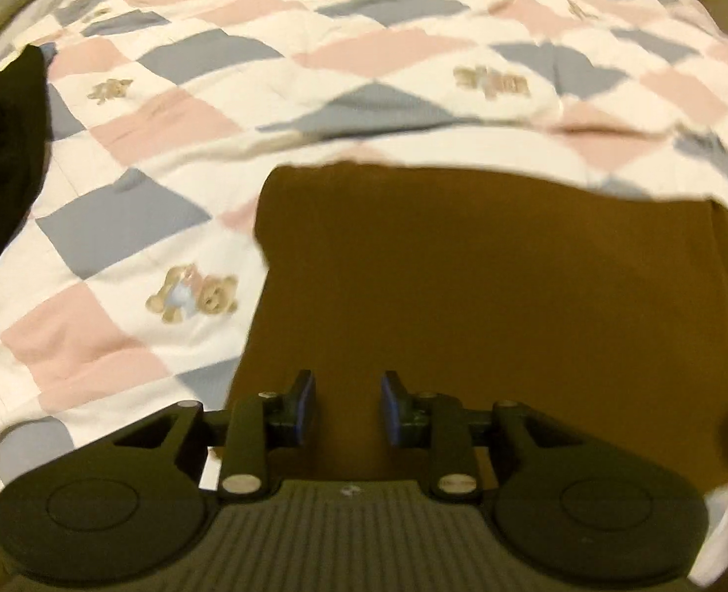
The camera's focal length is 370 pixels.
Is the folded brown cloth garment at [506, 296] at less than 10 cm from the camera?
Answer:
No.
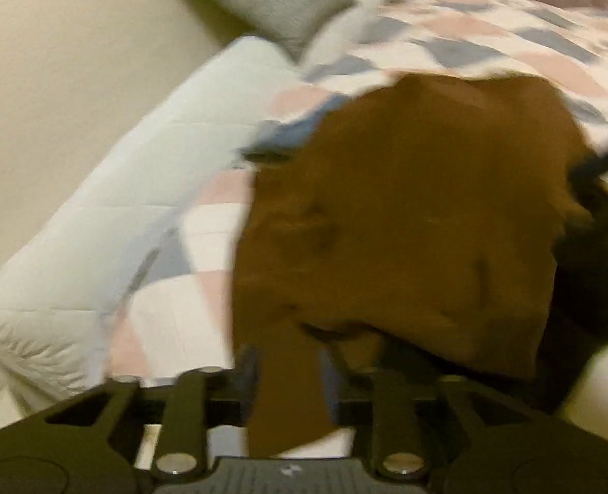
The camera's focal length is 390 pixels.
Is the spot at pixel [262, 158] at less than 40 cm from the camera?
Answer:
No.
